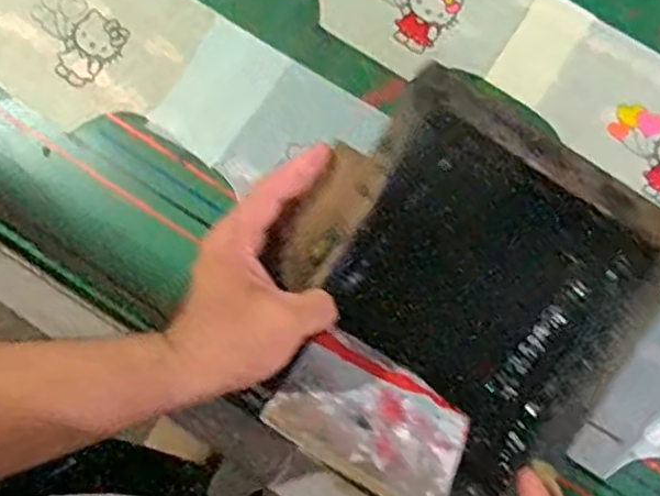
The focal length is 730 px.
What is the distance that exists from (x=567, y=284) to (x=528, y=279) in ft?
0.086

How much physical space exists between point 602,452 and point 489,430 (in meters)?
0.091

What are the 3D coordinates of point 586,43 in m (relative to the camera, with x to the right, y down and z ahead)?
(0.214, -0.170, 0.611)

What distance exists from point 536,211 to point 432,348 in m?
0.122

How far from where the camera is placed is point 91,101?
0.599m

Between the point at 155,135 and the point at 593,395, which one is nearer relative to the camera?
the point at 593,395

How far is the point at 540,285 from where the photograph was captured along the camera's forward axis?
1.686 feet

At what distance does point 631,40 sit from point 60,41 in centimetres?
47.6

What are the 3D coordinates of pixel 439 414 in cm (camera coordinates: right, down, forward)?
(7.6, 11.5, 49.8)

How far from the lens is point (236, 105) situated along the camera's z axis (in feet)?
1.973

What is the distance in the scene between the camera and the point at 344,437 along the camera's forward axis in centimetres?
46.2

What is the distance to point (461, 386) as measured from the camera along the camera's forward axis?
525mm

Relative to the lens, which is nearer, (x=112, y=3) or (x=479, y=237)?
(x=479, y=237)

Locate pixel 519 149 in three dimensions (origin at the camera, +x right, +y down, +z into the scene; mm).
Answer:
(128, -67, 494)

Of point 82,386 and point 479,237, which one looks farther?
point 479,237

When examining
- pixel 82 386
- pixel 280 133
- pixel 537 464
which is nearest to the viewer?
pixel 82 386

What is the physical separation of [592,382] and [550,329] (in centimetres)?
4.5

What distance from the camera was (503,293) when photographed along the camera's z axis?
0.519 metres

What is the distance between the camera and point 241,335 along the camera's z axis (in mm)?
444

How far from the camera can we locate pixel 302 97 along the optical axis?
1.965 ft

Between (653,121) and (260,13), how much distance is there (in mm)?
338

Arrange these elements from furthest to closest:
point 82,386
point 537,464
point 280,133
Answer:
point 280,133 > point 537,464 > point 82,386

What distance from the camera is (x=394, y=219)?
1.665 feet
